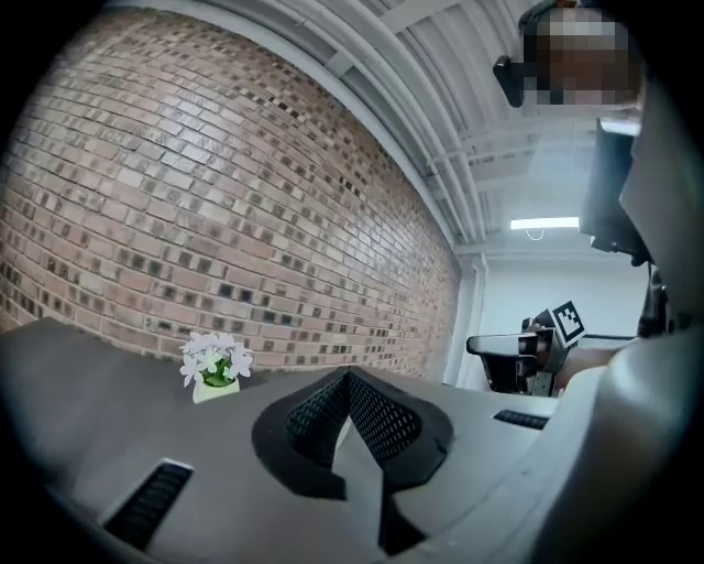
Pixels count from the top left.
The flower pot @ column 215, row 365 sits 11.2 inches from the camera.
The brick wall @ column 219, row 198 lies at roughly 18.5 inches from the camera.
The 3D distance between the brick wall @ column 219, row 198 and the flower pot @ column 215, row 365 comes to 21.5 inches.
Of pixel column 297, row 317 and pixel column 270, row 246, the one farther from the camera is pixel column 297, row 317.
From the lens, pixel column 229, row 193 is about 19.3 inches away.
The distance from the camera to pixel column 477, row 293 comes out to 98.7 inches.
